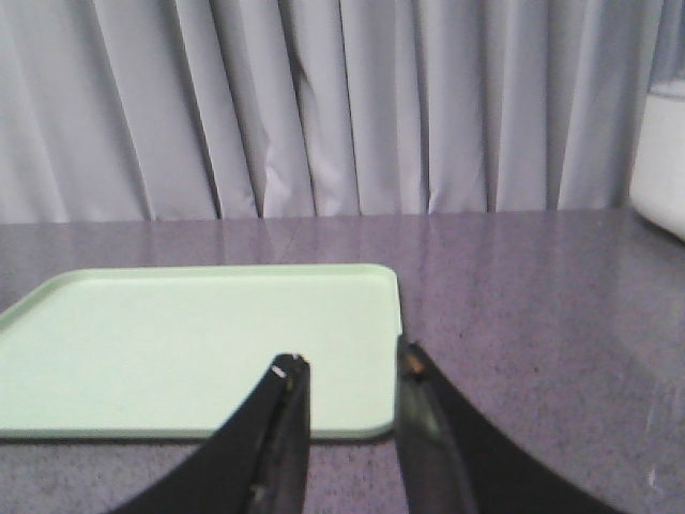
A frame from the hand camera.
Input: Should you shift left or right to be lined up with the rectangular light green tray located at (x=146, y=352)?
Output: Left
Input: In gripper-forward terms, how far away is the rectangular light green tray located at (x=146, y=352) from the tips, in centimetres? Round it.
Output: 28cm
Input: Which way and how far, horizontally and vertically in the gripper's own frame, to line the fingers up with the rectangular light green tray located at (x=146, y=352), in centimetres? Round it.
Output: Left by 17cm / down by 17cm
